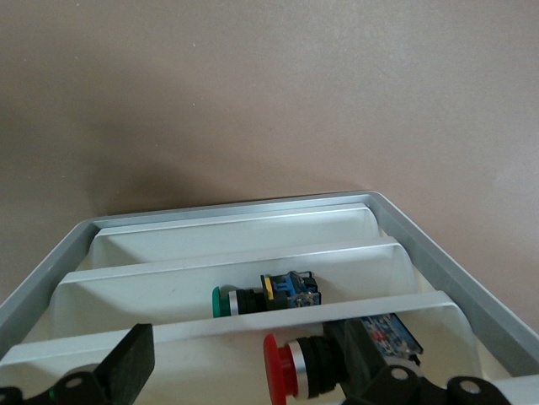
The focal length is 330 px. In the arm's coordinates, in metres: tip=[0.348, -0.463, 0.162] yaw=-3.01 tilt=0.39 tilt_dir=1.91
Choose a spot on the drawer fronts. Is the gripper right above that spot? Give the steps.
Drawer fronts: at (252, 321)
Spot straight below the gripper: (246, 192)
Error right in the image ~ 0.000 m
Error up in the image ~ -0.010 m
Image right, in the arm's axes = (cos(yaw), sin(yaw)) = (cos(-3.01), sin(-3.01)) = (-0.991, -0.131)
Image up, in the arm's axes = (-sin(yaw), cos(yaw)) = (0.131, -0.991)
Move = error right * image right + error up * image up = 0.000 * (-0.991, -0.131) + (-0.010) * (0.131, -0.991) = (-0.001, 0.010) m
New position = tip + move = (0.348, -0.463) + (-0.001, 0.010) = (0.347, -0.453) m
Length of the move = sqrt((-0.001)**2 + 0.010**2) = 0.010 m
Lined up (within 0.02 m)? 0.010 < 0.02, so yes
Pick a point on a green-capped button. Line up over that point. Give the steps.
Green-capped button: at (240, 300)
Spot straight below the gripper: (246, 192)
Error right in the image ~ -0.008 m
Error up in the image ~ -0.029 m
Image right, in the arm's axes = (cos(yaw), sin(yaw)) = (cos(-3.01), sin(-3.01)) = (-0.991, -0.131)
Image up, in the arm's axes = (-sin(yaw), cos(yaw)) = (0.131, -0.991)
Move = error right * image right + error up * image up = -0.008 * (-0.991, -0.131) + (-0.029) * (0.131, -0.991) = (0.004, 0.030) m
New position = tip + move = (0.348, -0.463) + (0.004, 0.030) = (0.352, -0.433) m
Length of the move = sqrt(0.004**2 + 0.030**2) = 0.030 m
Lined up to begin with (within 0.02 m)? 0.030 >= 0.02, so no
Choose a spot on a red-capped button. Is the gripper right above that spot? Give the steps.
Red-capped button: at (291, 366)
Spot straight below the gripper: (246, 192)
Error right in the image ~ 0.019 m
Error up in the image ~ -0.017 m
Image right, in the arm's axes = (cos(yaw), sin(yaw)) = (cos(-3.01), sin(-3.01)) = (-0.991, -0.131)
Image up, in the arm's axes = (-sin(yaw), cos(yaw)) = (0.131, -0.991)
Move = error right * image right + error up * image up = 0.019 * (-0.991, -0.131) + (-0.017) * (0.131, -0.991) = (-0.021, 0.014) m
New position = tip + move = (0.348, -0.463) + (-0.021, 0.014) = (0.327, -0.449) m
Length of the move = sqrt((-0.021)**2 + 0.014**2) = 0.025 m
Lined up (within 0.02 m)? 0.025 >= 0.02, so no
